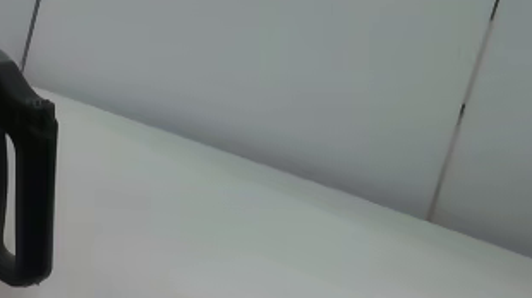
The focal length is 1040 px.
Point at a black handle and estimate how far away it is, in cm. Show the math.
Pixel: (6, 107)
Edge pixels: (11, 60), (16, 284)
Size in pixels = sqrt((16 - 11)^2 + (284 - 60)^2) = 224 px
Real size ≈ 10.8 cm
Depth = focal length * real size / size in pixels = 1040 * 10.8 / 224 = 50.1 cm
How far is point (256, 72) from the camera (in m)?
0.906
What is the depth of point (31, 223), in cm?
49.9
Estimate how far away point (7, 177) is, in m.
0.518
